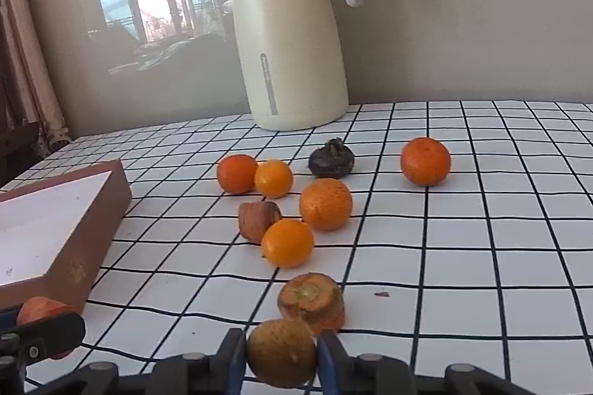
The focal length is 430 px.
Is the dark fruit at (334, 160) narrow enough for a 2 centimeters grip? No
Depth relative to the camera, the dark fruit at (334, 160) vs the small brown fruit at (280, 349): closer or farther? Farther
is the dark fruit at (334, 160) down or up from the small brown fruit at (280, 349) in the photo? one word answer Up
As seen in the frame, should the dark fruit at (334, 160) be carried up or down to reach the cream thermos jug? Up
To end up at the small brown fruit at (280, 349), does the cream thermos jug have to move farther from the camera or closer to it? Closer
